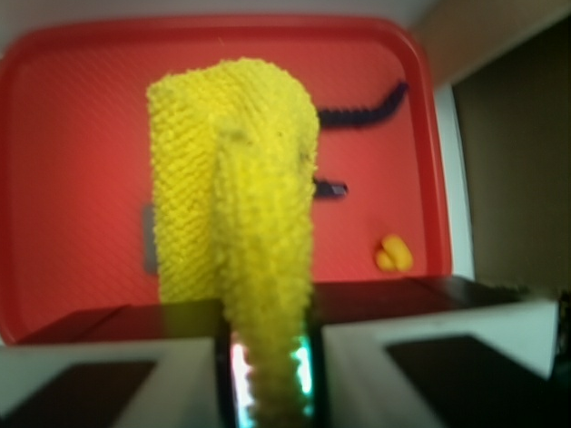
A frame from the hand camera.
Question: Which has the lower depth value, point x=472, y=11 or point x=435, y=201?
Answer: point x=472, y=11

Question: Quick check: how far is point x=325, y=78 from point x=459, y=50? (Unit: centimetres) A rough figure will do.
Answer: 11 centimeters

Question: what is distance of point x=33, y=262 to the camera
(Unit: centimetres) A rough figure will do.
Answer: 23 centimeters

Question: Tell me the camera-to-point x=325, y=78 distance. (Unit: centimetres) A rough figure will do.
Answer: 28 centimeters

